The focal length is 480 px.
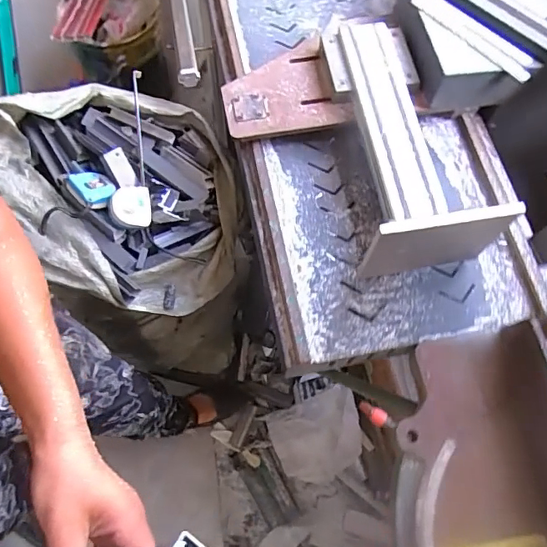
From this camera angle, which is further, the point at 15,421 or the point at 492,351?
the point at 492,351

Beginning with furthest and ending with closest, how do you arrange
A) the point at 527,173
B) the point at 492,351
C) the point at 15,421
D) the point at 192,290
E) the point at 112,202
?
the point at 527,173, the point at 192,290, the point at 112,202, the point at 492,351, the point at 15,421

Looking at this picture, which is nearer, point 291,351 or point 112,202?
point 291,351

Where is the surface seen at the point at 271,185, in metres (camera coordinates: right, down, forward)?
(-0.003, -0.142, 0.782)

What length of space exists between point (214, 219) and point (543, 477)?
636 millimetres

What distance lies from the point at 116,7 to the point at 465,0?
1136 mm

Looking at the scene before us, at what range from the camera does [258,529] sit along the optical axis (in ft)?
3.979

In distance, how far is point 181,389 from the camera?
52.09 inches

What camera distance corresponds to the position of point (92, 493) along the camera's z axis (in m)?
0.343

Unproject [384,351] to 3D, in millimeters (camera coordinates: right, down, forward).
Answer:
(162, 114, 702)

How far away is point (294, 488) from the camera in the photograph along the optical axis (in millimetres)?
1227

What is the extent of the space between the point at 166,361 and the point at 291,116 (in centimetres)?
69.3

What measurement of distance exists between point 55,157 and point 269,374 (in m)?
0.743

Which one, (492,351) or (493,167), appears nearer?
(492,351)

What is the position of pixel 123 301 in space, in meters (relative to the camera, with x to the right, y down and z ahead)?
(-0.247, 0.046, 0.798)

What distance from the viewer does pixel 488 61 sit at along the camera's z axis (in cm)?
76.1

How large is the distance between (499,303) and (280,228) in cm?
34.6

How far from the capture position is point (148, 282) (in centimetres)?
84.2

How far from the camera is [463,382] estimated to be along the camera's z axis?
66.0 cm

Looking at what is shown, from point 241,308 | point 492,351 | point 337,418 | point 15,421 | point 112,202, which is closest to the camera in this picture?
point 15,421

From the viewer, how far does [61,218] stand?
812 mm

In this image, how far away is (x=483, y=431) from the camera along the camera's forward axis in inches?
25.29

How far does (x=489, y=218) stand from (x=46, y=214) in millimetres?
693
